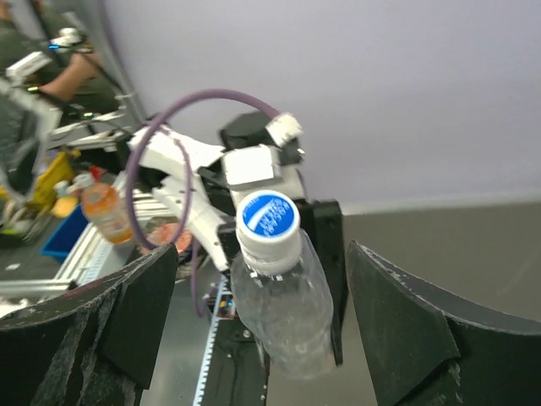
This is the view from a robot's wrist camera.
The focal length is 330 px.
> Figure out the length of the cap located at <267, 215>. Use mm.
43 millimeters.
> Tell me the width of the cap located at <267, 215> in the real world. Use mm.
28 millimeters.
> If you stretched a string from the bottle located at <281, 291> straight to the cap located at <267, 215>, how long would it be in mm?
53 millimeters.
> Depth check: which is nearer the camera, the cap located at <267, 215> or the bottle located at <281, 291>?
The cap.
